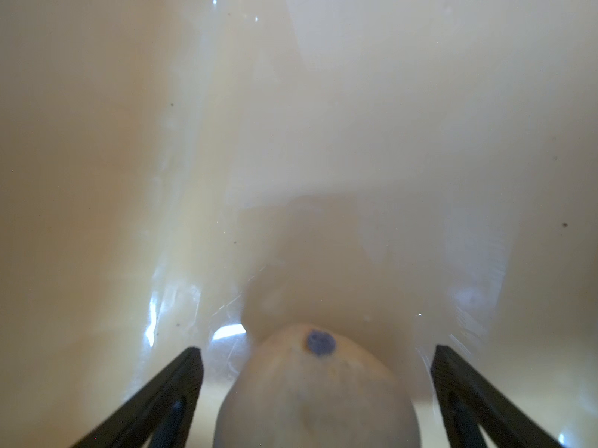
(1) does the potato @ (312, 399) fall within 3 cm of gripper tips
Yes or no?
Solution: Yes
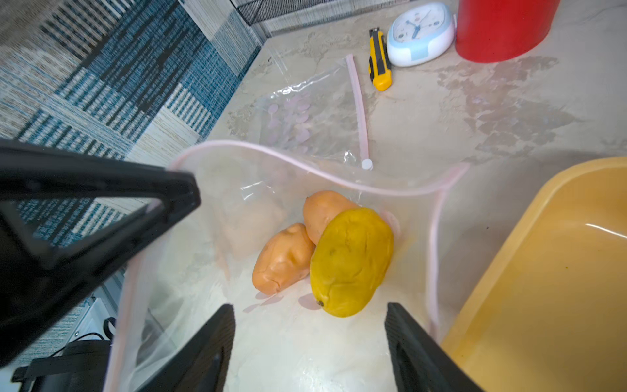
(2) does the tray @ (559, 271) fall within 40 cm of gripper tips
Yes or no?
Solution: Yes
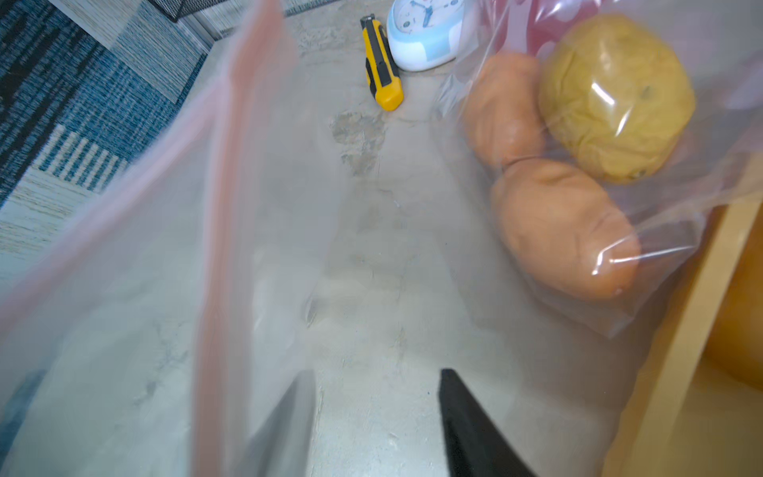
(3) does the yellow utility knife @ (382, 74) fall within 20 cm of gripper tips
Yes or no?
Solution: No
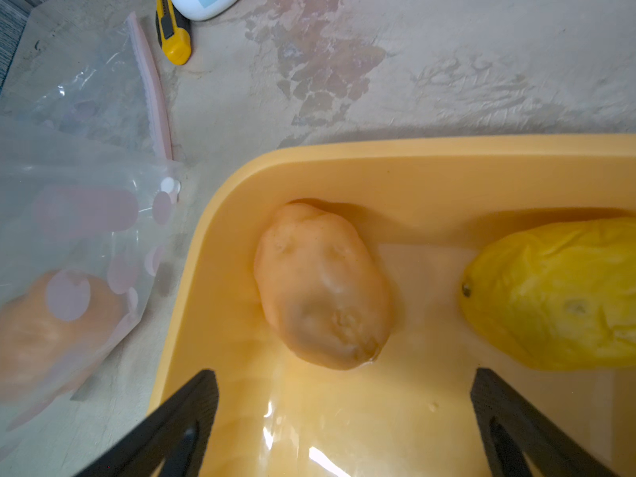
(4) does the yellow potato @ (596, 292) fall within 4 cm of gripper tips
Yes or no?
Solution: No
